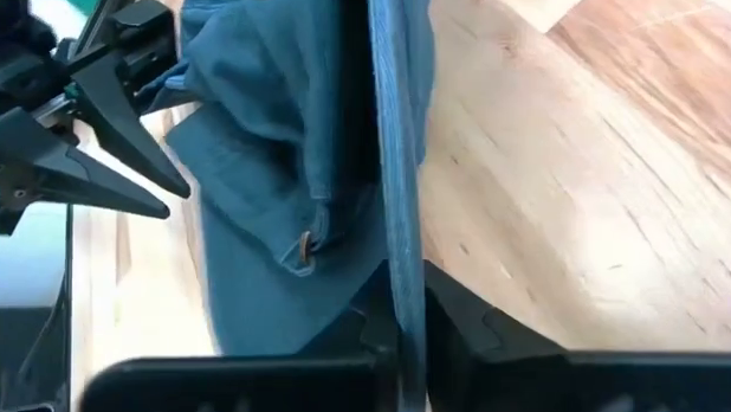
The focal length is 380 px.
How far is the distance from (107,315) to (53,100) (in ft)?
0.720

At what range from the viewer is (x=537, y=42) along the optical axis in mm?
143

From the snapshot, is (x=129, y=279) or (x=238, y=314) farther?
(x=129, y=279)

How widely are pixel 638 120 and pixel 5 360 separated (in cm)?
50.8

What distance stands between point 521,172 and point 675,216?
0.154 ft

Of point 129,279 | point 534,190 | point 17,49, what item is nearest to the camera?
point 534,190

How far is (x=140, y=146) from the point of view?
0.208m

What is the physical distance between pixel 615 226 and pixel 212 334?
0.221 m

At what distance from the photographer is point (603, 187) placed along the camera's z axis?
0.388 ft

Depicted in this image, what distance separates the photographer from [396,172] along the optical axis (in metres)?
0.075

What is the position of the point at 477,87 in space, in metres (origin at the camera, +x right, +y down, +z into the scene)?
(0.046, -0.048, 0.155)

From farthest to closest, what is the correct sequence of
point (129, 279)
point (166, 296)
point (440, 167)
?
point (129, 279) → point (166, 296) → point (440, 167)

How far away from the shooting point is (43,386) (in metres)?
0.346

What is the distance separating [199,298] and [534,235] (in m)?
0.214

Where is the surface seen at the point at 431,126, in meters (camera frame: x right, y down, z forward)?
(0.029, -0.035, 0.166)

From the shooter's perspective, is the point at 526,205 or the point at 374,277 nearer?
the point at 374,277

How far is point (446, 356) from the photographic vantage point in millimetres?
73

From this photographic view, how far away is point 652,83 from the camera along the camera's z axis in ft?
0.377

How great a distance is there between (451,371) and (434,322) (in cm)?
1.1

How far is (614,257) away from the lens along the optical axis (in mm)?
112

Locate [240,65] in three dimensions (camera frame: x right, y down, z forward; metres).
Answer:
(-0.056, -0.063, 0.172)

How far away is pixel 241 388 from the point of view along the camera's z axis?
3.5 centimetres

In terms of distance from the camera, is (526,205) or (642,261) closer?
(642,261)
